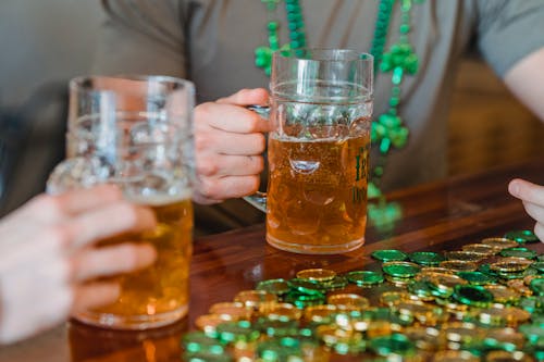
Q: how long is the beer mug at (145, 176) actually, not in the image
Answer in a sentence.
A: The maximum extent of the beer mug at (145, 176) is roughly 18.1 cm.
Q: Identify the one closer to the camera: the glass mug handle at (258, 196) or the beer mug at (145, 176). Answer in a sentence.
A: Between the glass mug handle at (258, 196) and the beer mug at (145, 176), the one that comes first in depth is the beer mug.
